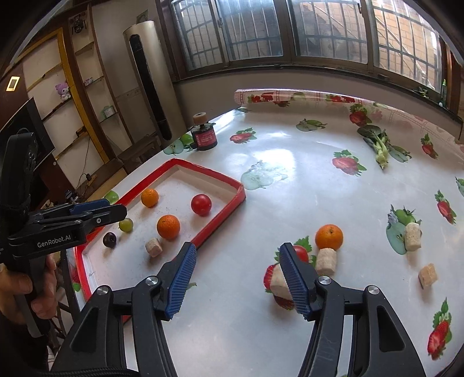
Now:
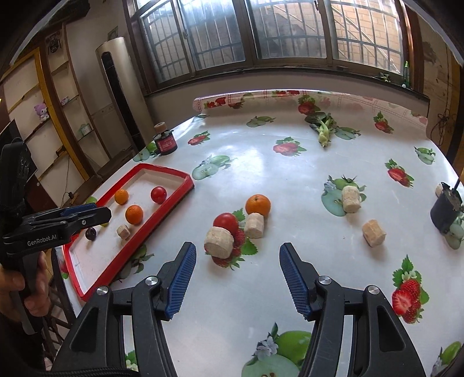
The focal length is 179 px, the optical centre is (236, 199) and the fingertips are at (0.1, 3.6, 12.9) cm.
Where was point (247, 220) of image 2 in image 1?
[320, 257]
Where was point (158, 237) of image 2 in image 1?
[202, 261]
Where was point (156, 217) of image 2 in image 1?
[201, 236]
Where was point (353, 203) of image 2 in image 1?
[416, 243]
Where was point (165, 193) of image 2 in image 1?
[210, 204]
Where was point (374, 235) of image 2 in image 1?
[430, 280]
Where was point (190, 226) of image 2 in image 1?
[244, 252]
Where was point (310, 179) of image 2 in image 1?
[374, 206]
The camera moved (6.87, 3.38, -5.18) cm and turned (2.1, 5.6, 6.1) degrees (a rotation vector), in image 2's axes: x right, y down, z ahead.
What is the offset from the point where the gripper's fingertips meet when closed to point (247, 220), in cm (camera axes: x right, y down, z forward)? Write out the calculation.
Same point in image 1: (320, 257)
Lens distortion: too large to triangulate
Depth: about 23.5 cm
Right of the camera = (x - centre x) * depth / focal length = (247 - 236) * 23.5 / 179 = 1.4 cm
Down from the camera = (y - centre y) * depth / focal length = (220 - 199) * 23.5 / 179 = 2.8 cm
From the fingertips = (right, down, depth) - fingertips = (1.4, 2.8, 23.5) - (0.1, 3.6, 12.9) = (1.3, -0.8, 10.6) cm
Between the fingers? no
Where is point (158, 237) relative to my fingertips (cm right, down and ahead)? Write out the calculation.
Same point in image 1: (202, 261)
Lens distortion: small
With the camera's turn undone = (202, 261) rotated by (-2.1, -5.6, -6.1) degrees = (190, 274)
Parallax in y = 274 - 237 = 37 px
Pixels from centre = 274 - 199 = 75 px
Depth = (focal length * move down - pixels from centre * move ahead) / parallax = (179 * 3.38 - 75 * (-5.18)) / 37 = (605.02 - (-388.5)) / 37 = 993.52 / 37 = 26.9 cm
Right of the camera: about -12.7 cm
Down from the camera: about 6.1 cm
From the fingertips = (right, down, depth) - fingertips = (-12.7, 6.1, 26.9) - (0.1, 3.6, 12.9) = (-12.8, 2.5, 14.0) cm
Between the fingers? no
